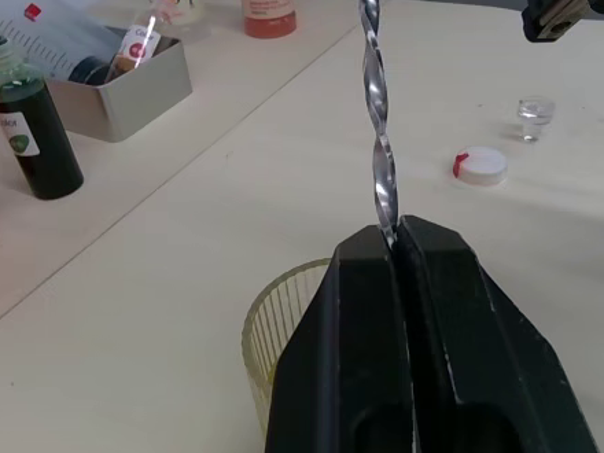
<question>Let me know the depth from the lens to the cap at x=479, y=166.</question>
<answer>379 millimeters</answer>
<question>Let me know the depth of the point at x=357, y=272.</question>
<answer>73 millimeters</answer>
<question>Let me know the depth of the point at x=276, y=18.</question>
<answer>602 millimeters</answer>
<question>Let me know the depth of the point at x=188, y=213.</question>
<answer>390 millimeters</answer>
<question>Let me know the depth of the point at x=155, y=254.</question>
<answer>362 millimeters</answer>
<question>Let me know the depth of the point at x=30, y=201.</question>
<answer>418 millimeters</answer>
